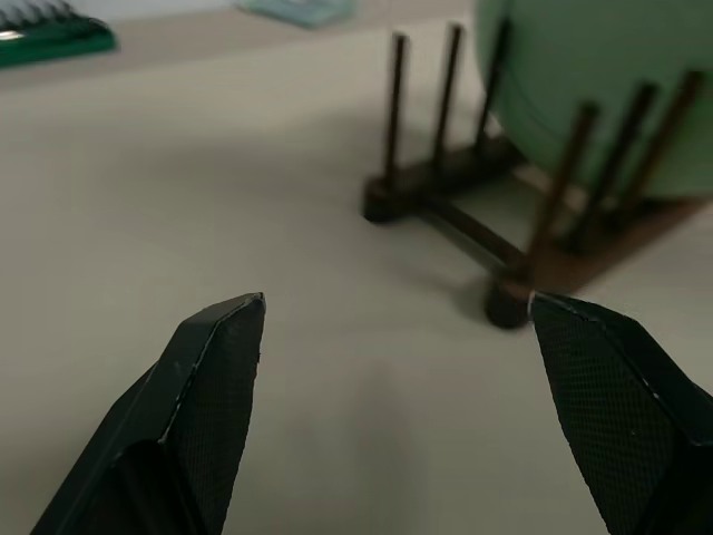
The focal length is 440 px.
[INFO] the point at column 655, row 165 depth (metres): 0.197
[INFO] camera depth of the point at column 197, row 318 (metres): 0.079
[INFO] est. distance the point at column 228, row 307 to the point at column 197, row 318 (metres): 0.008
